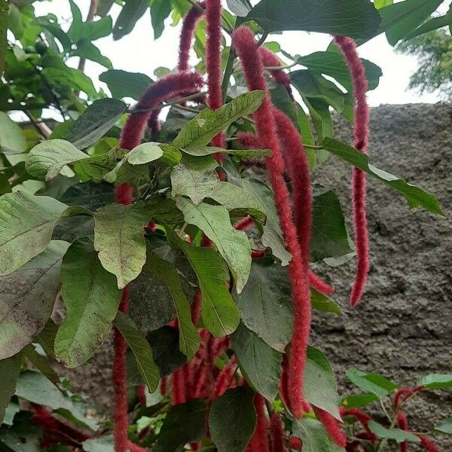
depth of pixel x=319, y=77 relative to pixel x=217, y=236, how much more
No need to be exact.
36 centimeters
What distance is the green leaf at x=85, y=304 from the camera at? No need to be exact.
65 centimeters
Can you tell if the drooping red flower tassel at x=283, y=213 is more than 60 centimeters away from the camera? Answer yes or no.
yes
